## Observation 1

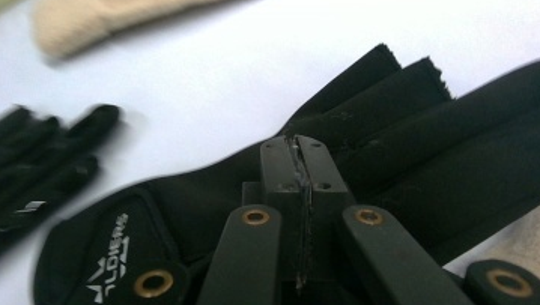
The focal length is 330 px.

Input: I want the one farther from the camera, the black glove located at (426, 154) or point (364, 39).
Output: point (364, 39)
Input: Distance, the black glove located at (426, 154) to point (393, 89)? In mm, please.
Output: 44
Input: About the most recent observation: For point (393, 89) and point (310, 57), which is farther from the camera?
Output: point (310, 57)
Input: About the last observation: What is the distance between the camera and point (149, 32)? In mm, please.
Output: 246
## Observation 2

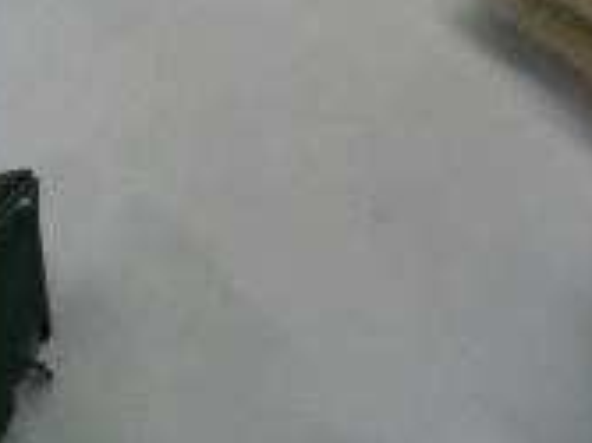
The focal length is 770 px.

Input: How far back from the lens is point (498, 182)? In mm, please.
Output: 115
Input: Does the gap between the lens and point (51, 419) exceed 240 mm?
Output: no
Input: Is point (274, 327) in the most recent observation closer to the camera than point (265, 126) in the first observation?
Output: yes
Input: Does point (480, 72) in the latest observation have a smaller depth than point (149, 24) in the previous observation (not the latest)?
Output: yes
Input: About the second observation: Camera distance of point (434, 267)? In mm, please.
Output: 110
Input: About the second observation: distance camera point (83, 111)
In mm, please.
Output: 119
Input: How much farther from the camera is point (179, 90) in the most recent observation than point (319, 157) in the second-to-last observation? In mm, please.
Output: 23
